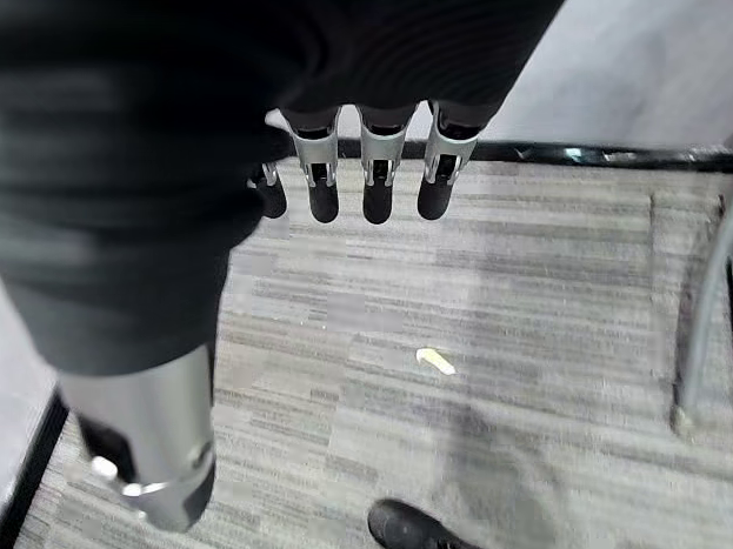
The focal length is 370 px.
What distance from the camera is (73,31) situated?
38mm

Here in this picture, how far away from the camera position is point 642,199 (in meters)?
0.652

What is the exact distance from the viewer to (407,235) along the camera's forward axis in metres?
0.708

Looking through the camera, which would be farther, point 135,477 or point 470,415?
point 470,415

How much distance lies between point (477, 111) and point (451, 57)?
0.044 m

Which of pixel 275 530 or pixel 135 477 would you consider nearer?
pixel 135 477

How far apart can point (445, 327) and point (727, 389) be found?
1.274 feet

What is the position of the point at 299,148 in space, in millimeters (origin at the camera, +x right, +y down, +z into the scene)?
(-27, -49, 147)

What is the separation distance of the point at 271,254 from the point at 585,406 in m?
0.599

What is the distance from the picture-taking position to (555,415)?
21.81 inches

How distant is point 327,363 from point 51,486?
57.4cm

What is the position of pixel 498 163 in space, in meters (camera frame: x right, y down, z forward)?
(0.247, -0.208, 0.726)

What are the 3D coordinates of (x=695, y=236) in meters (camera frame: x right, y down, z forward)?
(0.517, -0.058, 0.615)

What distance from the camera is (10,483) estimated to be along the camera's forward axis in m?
0.606

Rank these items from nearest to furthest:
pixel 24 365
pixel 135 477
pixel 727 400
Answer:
1. pixel 135 477
2. pixel 727 400
3. pixel 24 365

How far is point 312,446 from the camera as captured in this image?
593 millimetres

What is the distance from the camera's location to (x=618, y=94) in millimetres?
559

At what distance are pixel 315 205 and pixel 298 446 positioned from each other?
525 mm

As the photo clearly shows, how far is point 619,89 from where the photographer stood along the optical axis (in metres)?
0.551

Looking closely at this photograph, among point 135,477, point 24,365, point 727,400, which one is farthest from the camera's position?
point 24,365

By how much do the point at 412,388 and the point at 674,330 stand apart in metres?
0.395

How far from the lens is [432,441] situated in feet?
1.861
